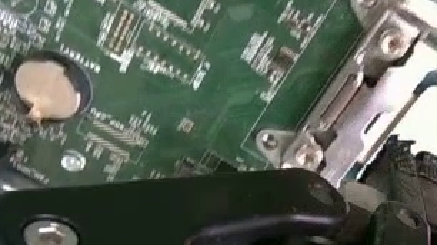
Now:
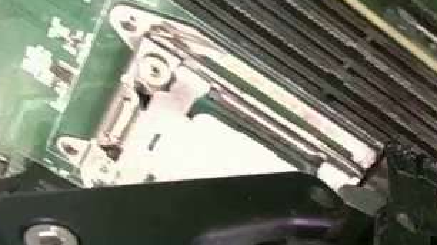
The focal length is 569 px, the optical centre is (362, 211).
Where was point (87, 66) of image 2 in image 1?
[308, 51]
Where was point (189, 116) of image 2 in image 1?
[416, 91]
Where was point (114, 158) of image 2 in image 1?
[325, 145]
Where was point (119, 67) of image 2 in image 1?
[343, 49]
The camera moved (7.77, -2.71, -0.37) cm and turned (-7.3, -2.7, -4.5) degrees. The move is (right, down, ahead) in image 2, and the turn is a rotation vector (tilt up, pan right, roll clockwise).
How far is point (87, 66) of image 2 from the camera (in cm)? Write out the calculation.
Same point in image 1: (308, 51)
Lens distortion: small
Without the rotation = (308, 51) rotated by (7.3, 2.7, 4.5) degrees = (349, -33)
Disparity in x = 349 − 87 = 262 px
Pixels from centre = 349 − 362 = -13 px
Depth = (focal length × move right − pixels from centre × move ahead) / disparity = (569 × 7.77 − (-13) × (-0.37)) / 262 = (4421.13 − 4.81) / 262 = 4416.32 / 262 = 16.9 cm
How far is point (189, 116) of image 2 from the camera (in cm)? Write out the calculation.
Same point in image 1: (416, 91)
Lens distortion: small
Without the rotation = (416, 91) rotated by (7.3, 2.7, 4.5) degrees = (458, 18)
Disparity in x = 458 − 189 = 269 px
Pixels from centre = 458 − 362 = 96 px
Depth = (focal length × move right − pixels from centre × move ahead) / disparity = (569 × 7.77 − 96 × (-0.37)) / 269 = (4421.13 − (-35.52)) / 269 = 4456.65 / 269 = 16.6 cm
